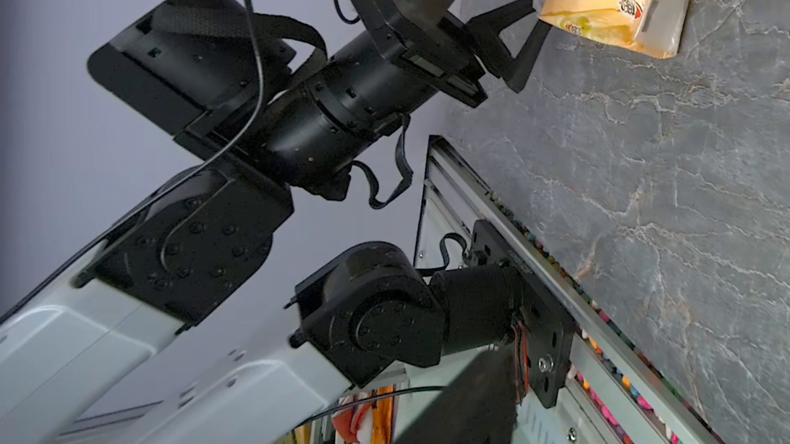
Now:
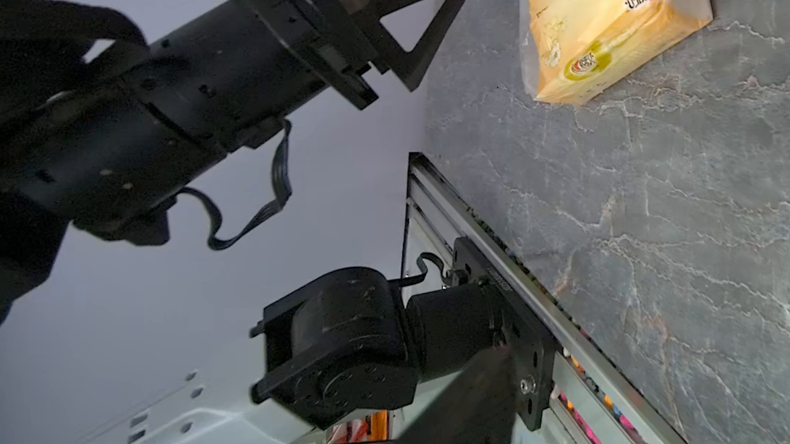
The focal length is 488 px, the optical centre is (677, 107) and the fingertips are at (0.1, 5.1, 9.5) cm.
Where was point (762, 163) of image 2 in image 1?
out of view
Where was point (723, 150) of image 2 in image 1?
[755, 147]
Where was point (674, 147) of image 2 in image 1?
[707, 142]
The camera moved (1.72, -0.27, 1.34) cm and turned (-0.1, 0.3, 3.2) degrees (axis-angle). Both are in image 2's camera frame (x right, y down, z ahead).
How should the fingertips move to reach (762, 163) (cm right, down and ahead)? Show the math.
Match in image 1: out of view, so can't triangulate
Estimated depth ≈ 21.3 cm
Right of the camera = (x - centre x) · depth / focal length = (762 - 677) · 21.3 / 488 = 3.7 cm
Down from the camera = (y - centre y) · depth / focal length = (163 - 107) · 21.3 / 488 = 2.4 cm
From the fingertips = (right, down, depth) - fingertips = (3.7, 2.4, 21.3) - (0.1, 5.1, 9.5) = (3.6, -2.7, 11.8) cm
Between the fingers? no
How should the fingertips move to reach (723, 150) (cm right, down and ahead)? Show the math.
Match in image 1: (755, 147)
Lens distortion: small
Corrected for the turn = (755, 147) rotated by (0.1, -0.3, -3.2) degrees = (754, 142)
Parallax in x = 754 - 723 = 31 px
Pixels from centre = 754 - 677 = 77 px
Depth = (focal length · move right - pixels from centre · move ahead) / parallax = (488 · 1.72 - 77 · 1.34) / 31 = (839.36 - 103.18) / 31 = 736.18 / 31 = 23.7 cm
Right of the camera = (x - centre x) · depth / focal length = (723 - 677) · 23.7 / 488 = 2.2 cm
Down from the camera = (y - centre y) · depth / focal length = (150 - 107) · 23.7 / 488 = 2.1 cm
From the fingertips = (right, down, depth) - fingertips = (2.2, 2.1, 23.7) - (0.1, 5.1, 9.5) = (2.1, -3.0, 14.2) cm
Between the fingers? no
